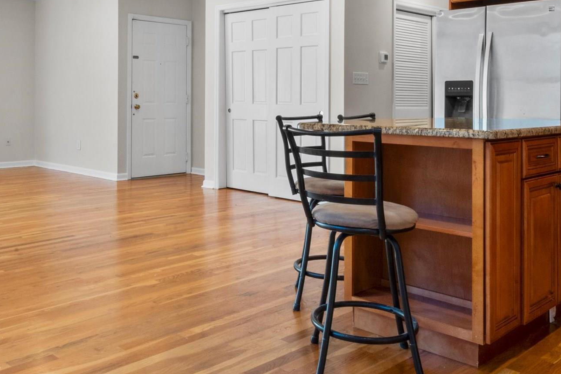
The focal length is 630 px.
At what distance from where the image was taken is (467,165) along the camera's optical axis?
283 cm

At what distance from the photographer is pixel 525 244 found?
110 inches

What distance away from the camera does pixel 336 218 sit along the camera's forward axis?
97.8 inches

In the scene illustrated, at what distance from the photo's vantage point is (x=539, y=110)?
4.86 metres

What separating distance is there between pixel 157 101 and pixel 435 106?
394 centimetres

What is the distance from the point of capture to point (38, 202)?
6.11 meters

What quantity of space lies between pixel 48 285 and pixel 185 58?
5459mm

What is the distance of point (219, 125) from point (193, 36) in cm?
202

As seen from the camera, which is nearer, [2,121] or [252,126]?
[252,126]

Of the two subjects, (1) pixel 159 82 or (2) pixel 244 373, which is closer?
(2) pixel 244 373

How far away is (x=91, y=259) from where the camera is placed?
408cm

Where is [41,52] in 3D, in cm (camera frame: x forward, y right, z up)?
(883, -358, 200)

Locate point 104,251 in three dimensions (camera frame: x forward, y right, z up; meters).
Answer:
(4.29, -1.21, -0.43)

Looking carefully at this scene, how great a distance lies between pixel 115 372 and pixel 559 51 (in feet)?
12.6

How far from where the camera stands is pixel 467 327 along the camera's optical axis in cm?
272

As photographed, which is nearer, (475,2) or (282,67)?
(475,2)

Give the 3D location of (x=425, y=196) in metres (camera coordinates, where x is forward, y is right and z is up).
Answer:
(2.97, 0.64, -0.02)

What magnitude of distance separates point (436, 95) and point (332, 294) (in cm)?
338

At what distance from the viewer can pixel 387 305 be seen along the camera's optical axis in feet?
9.31

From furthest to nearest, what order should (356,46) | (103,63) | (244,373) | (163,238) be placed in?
(103,63), (356,46), (163,238), (244,373)

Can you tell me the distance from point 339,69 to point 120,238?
105 inches

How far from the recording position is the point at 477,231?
2.56 metres

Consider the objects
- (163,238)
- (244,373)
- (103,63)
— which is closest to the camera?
(244,373)
